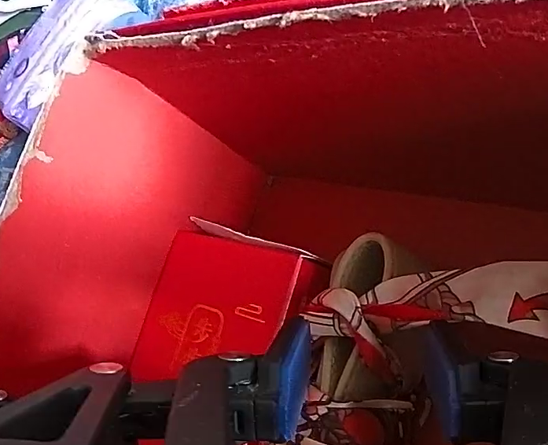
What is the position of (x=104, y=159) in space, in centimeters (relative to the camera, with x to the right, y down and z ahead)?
(-7.2, -2.6, 23.9)

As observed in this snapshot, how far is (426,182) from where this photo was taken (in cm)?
23.4

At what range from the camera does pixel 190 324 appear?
0.806ft

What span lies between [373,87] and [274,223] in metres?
0.141

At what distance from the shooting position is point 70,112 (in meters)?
0.224

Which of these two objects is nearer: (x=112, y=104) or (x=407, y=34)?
(x=407, y=34)

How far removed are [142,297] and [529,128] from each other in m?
0.183

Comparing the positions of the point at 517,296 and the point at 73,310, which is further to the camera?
the point at 73,310

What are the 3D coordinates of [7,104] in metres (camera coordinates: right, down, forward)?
(-0.246, -0.101, 0.489)

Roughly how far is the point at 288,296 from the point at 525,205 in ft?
0.327

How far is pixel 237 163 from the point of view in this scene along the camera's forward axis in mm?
297

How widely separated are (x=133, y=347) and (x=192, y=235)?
5.9 centimetres

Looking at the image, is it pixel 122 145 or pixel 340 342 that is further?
pixel 122 145

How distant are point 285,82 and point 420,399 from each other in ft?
0.392

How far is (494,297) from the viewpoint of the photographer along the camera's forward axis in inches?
6.10

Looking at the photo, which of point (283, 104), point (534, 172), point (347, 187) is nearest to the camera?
point (534, 172)

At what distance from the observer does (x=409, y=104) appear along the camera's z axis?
0.566 ft

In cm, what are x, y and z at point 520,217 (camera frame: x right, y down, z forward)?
(9.9, -0.1, 22.1)

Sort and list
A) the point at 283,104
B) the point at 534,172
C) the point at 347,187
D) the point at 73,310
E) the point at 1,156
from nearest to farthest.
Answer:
the point at 534,172
the point at 283,104
the point at 73,310
the point at 347,187
the point at 1,156

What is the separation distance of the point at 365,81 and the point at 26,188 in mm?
135

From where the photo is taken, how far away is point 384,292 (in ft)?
0.606

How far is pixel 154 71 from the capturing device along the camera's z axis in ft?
0.737

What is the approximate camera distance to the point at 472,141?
180 millimetres
